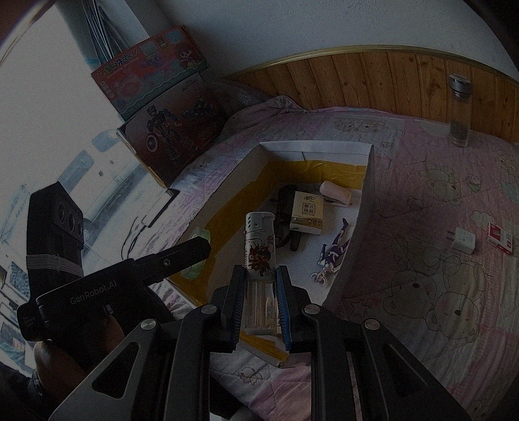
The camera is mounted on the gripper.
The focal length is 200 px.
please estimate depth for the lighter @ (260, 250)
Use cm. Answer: 12.5 cm
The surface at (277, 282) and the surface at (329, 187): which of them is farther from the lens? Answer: the surface at (329, 187)
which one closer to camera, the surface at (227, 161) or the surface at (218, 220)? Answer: the surface at (218, 220)
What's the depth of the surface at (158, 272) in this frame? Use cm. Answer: 11.8 cm
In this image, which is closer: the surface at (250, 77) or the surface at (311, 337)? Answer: the surface at (311, 337)
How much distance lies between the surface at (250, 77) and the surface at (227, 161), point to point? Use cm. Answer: 41.2 cm
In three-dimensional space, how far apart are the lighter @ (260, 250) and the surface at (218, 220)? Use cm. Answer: 22.7 cm
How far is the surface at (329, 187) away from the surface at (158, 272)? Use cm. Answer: 30.6 cm
